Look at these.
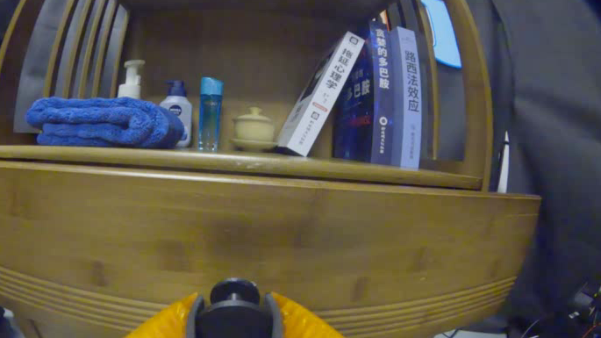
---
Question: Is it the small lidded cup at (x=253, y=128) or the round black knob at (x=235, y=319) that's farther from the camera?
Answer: the small lidded cup

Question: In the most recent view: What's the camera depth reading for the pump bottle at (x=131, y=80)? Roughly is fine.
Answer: 442 mm

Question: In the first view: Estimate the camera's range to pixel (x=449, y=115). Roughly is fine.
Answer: 379 mm

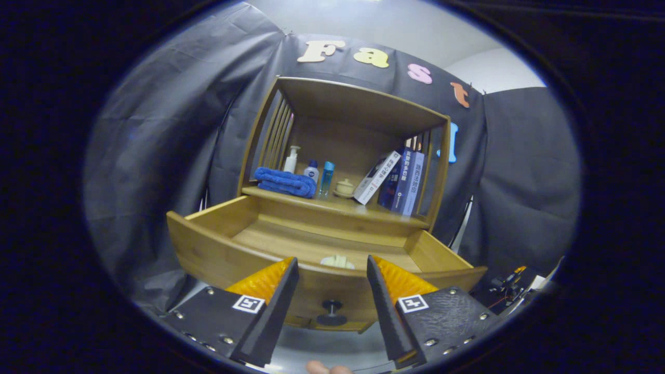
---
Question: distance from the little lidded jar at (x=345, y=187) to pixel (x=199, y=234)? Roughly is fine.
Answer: 544 mm

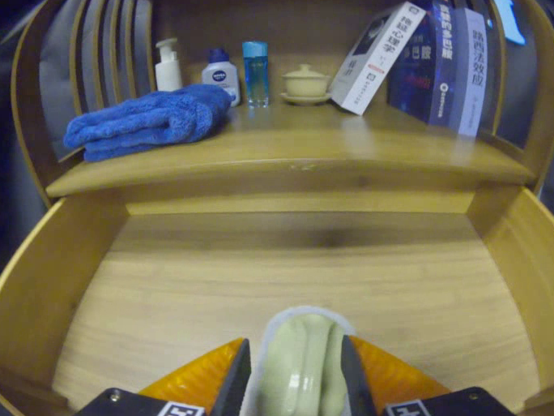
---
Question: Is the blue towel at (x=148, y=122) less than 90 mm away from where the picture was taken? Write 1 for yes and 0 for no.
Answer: 0

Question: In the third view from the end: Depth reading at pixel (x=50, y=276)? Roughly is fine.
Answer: 120 mm

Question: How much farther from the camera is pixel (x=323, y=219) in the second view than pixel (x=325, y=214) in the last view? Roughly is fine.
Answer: 167 mm

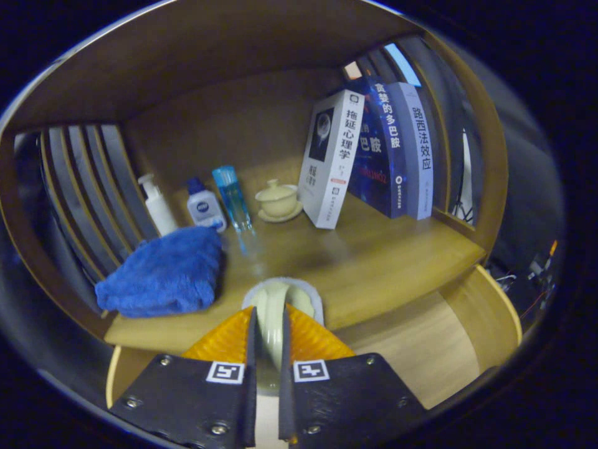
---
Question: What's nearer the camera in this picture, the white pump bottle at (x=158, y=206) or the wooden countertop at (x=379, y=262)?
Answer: the wooden countertop

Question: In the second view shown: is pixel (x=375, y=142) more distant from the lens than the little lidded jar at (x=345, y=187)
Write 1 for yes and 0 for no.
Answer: 1

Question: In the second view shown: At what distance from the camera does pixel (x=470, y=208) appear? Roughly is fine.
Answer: 972 mm

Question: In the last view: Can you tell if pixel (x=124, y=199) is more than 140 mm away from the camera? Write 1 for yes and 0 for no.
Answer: 1

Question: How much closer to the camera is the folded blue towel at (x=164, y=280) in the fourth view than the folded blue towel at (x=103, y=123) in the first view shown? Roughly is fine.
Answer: 69 mm

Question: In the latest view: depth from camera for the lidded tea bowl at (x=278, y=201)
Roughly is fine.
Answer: 348 mm

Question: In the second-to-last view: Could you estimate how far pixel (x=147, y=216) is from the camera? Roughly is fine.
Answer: 349 mm

